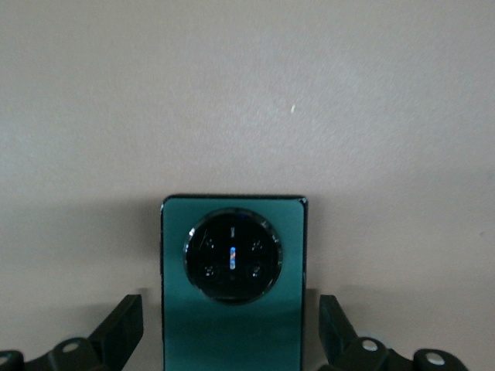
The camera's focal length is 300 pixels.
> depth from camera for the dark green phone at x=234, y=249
The camera is 14.1cm from the dark green phone at x=234, y=249.
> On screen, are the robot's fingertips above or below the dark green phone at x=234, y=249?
The robot's fingertips appear below the dark green phone at x=234, y=249 in the image.
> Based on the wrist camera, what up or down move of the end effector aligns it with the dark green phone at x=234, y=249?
3.6cm up in the tool frame.
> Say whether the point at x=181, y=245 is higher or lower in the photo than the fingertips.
In the photo, the point at x=181, y=245 appears higher than the fingertips.
